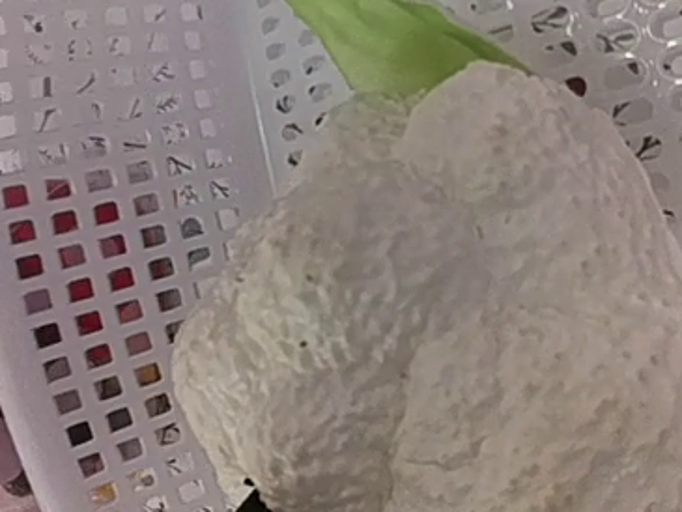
From the look of it, the spot at (19, 107) is 0.175 meters from the camera.
In this image, the depth of the spot at (296, 434) is roughly 0.076 meters.
Depth comparison of the spot at (56, 101) and the spot at (363, 346): the farther is the spot at (56, 101).
The distance separating the spot at (19, 107) and the spot at (512, 455) is roughly 0.173 meters.
From the viewpoint, the spot at (45, 159) is farther than the spot at (512, 455) by approximately 0.115 meters.
The distance between the lens and the spot at (535, 451) is 0.065 meters.
The estimated distance from the spot at (363, 346) to the spot at (45, 159) is 0.145 meters.
